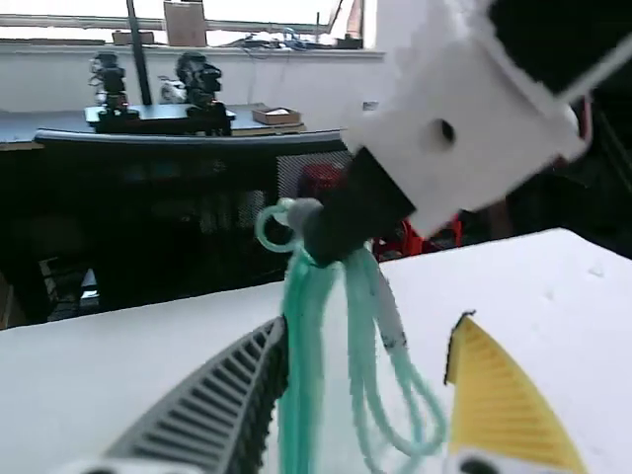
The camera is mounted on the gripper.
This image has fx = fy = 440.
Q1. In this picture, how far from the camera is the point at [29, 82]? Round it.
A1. approx. 181cm

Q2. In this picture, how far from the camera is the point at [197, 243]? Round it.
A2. approx. 72cm

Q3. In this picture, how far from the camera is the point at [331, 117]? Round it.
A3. approx. 244cm

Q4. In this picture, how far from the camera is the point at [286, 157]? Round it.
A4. approx. 65cm

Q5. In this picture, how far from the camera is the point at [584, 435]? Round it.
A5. approx. 38cm

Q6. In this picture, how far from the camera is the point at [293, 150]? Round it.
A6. approx. 65cm

